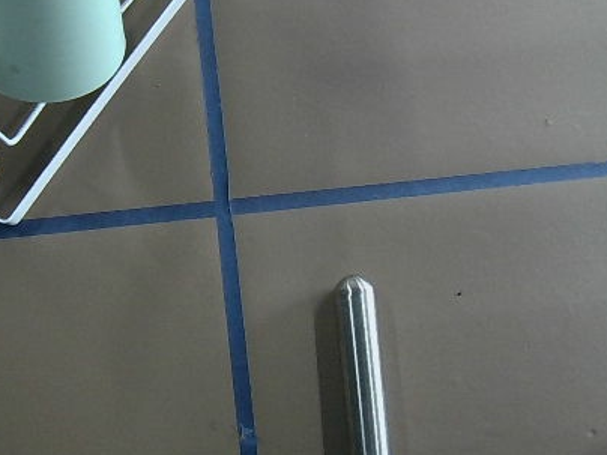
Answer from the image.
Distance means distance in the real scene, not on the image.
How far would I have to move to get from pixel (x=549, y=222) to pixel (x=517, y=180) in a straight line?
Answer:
32 millimeters
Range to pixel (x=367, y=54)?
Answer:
433 millimeters
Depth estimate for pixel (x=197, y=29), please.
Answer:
426 millimeters
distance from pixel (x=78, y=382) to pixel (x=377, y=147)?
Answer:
224 millimeters
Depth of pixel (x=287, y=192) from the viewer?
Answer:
420 millimeters
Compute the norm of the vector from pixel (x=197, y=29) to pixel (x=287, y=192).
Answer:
114 millimeters
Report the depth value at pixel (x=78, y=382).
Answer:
399 millimeters
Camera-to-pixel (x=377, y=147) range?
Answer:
427 millimeters
